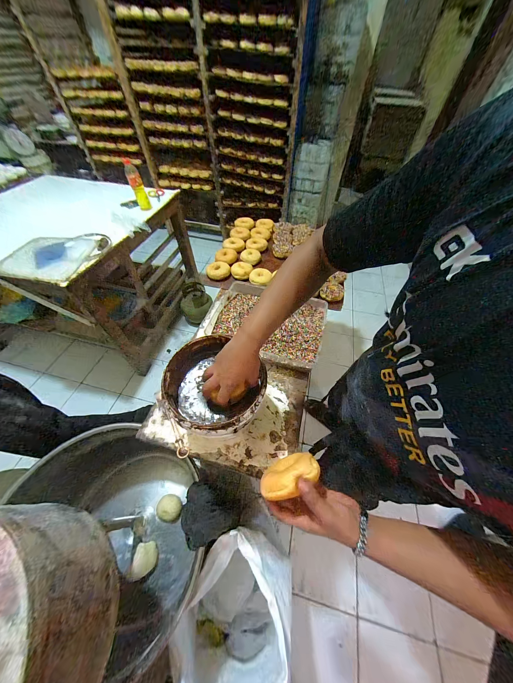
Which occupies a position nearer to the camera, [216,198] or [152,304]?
[152,304]

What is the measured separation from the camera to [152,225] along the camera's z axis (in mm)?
1519

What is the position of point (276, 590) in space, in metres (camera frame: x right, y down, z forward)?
(0.052, 0.657, 0.569)

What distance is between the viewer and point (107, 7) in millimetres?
1460

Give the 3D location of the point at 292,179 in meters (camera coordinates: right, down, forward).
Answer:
(0.316, -1.409, 1.875)

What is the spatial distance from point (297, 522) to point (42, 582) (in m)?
0.36

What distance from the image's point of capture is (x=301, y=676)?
2.724ft

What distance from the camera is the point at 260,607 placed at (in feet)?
2.16

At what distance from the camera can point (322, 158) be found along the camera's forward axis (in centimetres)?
199.1

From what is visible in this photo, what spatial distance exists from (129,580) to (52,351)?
202.6 cm

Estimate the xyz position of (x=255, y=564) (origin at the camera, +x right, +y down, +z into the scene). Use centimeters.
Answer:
(-0.3, 61.1, 59.2)

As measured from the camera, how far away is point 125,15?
1.51m

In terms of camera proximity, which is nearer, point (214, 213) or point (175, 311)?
point (175, 311)

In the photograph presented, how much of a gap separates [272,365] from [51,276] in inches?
40.84

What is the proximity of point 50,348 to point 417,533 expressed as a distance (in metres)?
2.59

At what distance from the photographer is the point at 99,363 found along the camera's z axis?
1.73m

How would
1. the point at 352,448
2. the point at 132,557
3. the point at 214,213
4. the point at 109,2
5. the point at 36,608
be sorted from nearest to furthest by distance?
the point at 36,608 < the point at 352,448 < the point at 132,557 < the point at 109,2 < the point at 214,213

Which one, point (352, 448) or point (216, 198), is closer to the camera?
point (352, 448)

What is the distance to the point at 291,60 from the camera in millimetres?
1403

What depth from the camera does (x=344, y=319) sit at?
184.7 centimetres

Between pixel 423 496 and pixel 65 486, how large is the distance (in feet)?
3.36

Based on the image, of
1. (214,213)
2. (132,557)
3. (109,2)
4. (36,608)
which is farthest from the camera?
(214,213)

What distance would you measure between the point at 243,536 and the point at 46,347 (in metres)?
2.24
